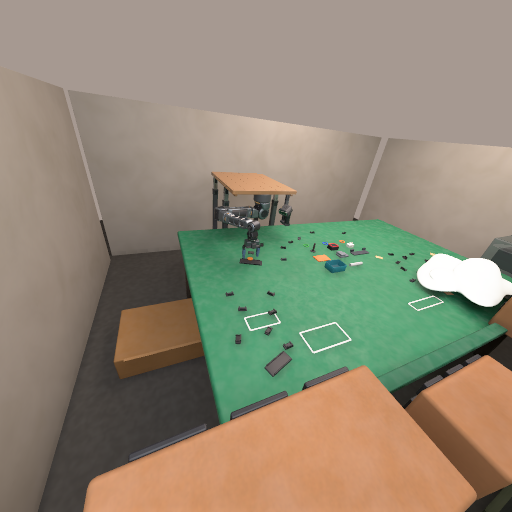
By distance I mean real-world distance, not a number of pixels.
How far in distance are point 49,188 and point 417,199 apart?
4003mm

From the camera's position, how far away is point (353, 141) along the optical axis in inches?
127.40

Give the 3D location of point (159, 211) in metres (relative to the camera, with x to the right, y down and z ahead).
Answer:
(-1.213, -0.559, 2.671)

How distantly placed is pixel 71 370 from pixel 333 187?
3.78 m

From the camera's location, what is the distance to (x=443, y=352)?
965 millimetres

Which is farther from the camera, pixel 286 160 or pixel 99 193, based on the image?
pixel 286 160

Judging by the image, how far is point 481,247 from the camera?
2.46 m

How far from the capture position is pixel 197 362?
161.9cm

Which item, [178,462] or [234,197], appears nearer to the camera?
[178,462]

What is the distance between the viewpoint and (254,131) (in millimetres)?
2629

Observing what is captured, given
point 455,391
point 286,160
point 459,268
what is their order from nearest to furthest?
point 455,391
point 459,268
point 286,160

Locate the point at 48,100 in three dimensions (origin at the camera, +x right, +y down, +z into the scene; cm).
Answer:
(-146.0, -109.4, 149.6)

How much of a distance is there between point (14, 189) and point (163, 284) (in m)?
1.47

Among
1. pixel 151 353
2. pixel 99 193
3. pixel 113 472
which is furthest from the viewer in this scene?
pixel 99 193

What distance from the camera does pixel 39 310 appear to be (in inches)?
44.18

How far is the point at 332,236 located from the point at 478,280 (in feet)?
3.47

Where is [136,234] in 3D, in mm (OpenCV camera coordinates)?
(-1520, -273, 2704)

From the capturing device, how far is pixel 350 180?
11.781 feet

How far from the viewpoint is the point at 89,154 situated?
7.035ft

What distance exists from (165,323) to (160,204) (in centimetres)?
159.5

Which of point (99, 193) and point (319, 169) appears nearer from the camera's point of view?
point (99, 193)

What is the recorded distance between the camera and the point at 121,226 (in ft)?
8.50

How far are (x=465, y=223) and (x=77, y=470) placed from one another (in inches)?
158.31
